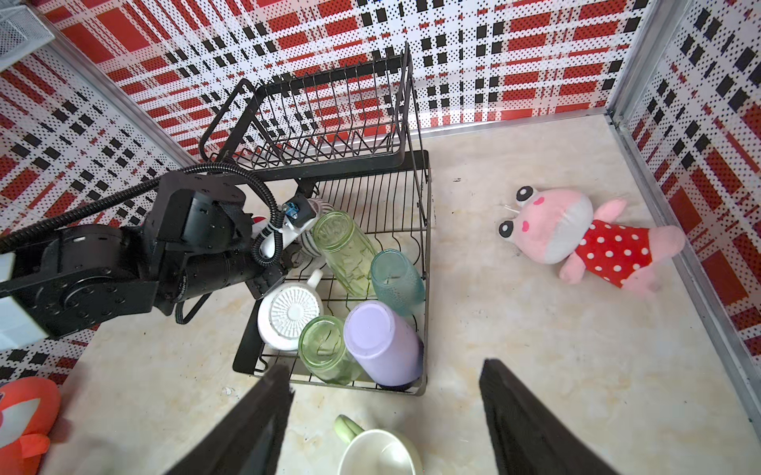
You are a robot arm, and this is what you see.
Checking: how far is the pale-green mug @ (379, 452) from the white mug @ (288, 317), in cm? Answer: 20 centimeters.
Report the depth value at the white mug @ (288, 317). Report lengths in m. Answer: 0.39 meters.
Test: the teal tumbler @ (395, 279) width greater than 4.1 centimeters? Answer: Yes.
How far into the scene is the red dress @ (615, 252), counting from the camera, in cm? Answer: 36 centimeters.
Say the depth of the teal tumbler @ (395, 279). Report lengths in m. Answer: 0.35 meters.
